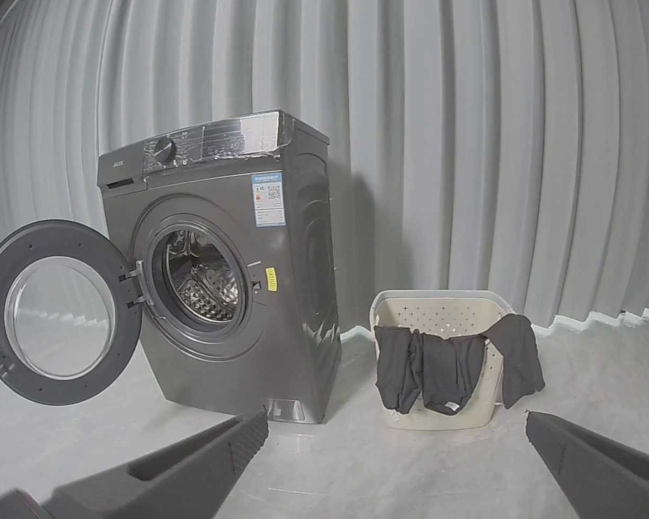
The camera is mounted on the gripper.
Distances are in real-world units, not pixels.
point <411, 137> → point <213, 257> length:
89.1 cm
point <213, 257> distance to camera:
103.6 cm
depth to point <367, 372>:
100.4 cm
point <505, 248> distance from point <408, 378>:
79.3 cm
